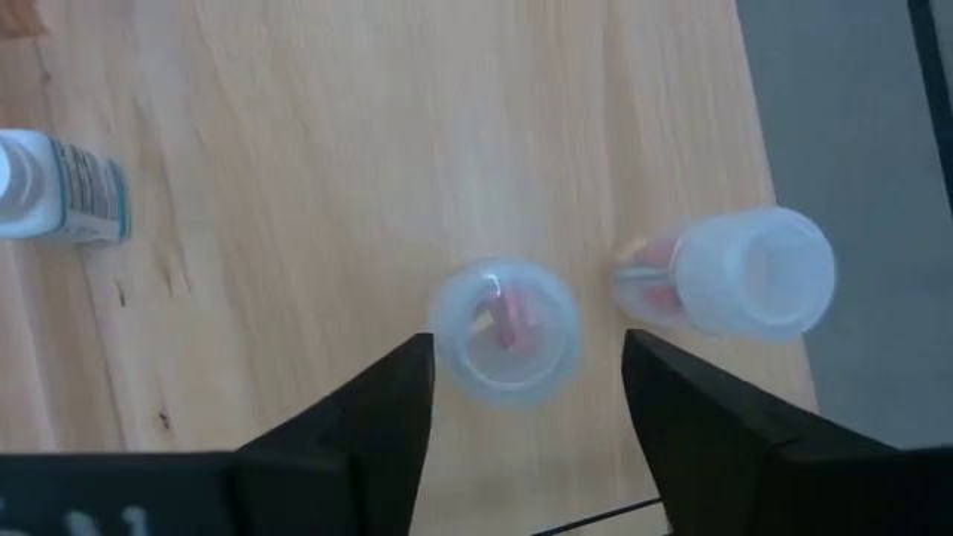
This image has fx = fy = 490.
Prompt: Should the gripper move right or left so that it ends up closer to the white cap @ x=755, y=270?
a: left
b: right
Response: b

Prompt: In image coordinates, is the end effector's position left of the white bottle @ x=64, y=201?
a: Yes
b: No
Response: b

